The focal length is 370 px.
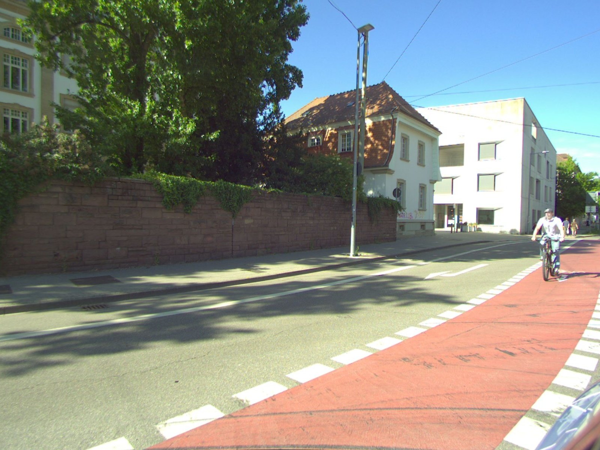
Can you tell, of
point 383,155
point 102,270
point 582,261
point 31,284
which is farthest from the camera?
point 383,155

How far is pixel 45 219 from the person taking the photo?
8.66 metres

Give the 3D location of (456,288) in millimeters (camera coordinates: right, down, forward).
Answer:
(3504, 1365, 8537)

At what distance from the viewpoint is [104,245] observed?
9599mm

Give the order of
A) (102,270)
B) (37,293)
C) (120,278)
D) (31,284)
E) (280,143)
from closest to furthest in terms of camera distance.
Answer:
(37,293) < (31,284) < (120,278) < (102,270) < (280,143)

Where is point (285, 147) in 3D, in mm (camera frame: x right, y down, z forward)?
(-735, -3913, 19394)

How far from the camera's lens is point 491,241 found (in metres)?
26.1

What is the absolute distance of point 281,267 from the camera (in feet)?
36.4

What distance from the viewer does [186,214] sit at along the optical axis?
1133 centimetres

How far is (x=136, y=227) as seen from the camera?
33.3 feet

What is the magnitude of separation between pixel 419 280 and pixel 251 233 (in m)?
6.26

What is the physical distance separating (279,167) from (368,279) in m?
8.09

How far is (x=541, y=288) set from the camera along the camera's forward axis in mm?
8720

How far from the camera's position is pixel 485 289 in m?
8.38

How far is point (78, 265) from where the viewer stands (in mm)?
9222

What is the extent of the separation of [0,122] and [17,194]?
882 inches

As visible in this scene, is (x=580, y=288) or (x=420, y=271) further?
(x=420, y=271)

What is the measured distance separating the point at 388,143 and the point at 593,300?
58.2 feet

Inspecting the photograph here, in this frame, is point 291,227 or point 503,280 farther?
point 291,227

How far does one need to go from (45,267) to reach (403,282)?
8699mm

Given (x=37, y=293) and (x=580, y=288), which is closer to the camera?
(x=37, y=293)

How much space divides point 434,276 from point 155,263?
781 cm

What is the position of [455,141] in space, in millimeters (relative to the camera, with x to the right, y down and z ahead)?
(17702, -9155, 43385)
